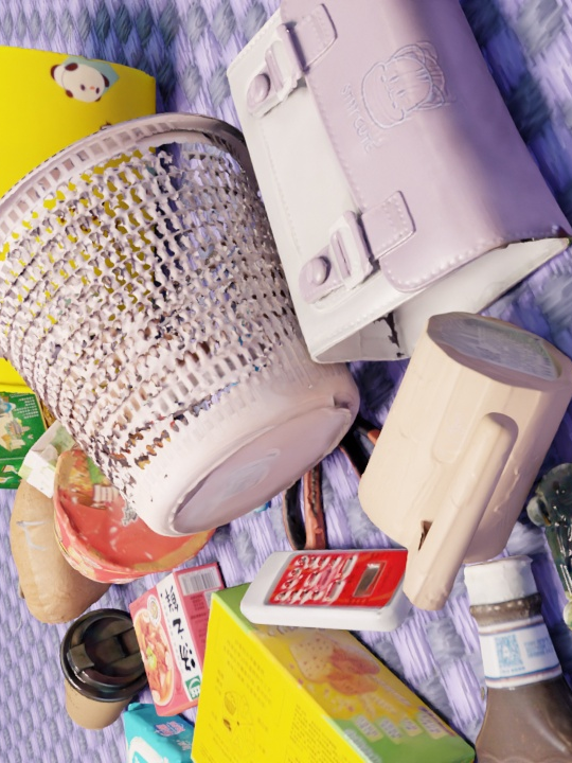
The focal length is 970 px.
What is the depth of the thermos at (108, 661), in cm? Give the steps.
Edge pixels: (102, 608), (102, 728)
Physical size across the view ≈ 11.9 cm
Apparent size = 728 - 608 = 120 px
Distance from the camera = focal length * physical size / apparent size = 970 * 11.9 / 120 = 96.2 cm
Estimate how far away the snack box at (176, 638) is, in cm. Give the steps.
Edge pixels: (178, 570), (178, 714)
Physical size across the view ≈ 12.3 cm
Apparent size = 714 - 570 = 144 px
Distance from the camera = focal length * physical size / apparent size = 970 * 12.3 / 144 = 82.9 cm
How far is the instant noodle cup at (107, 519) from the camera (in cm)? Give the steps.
Edge pixels: (58, 459), (201, 549)
Physical size across the view ≈ 14.3 cm
Apparent size = sqrt((201 - 58)^2 + (549 - 459)^2) = 169 px
Distance from the camera = focal length * physical size / apparent size = 970 * 14.3 / 169 = 82.1 cm
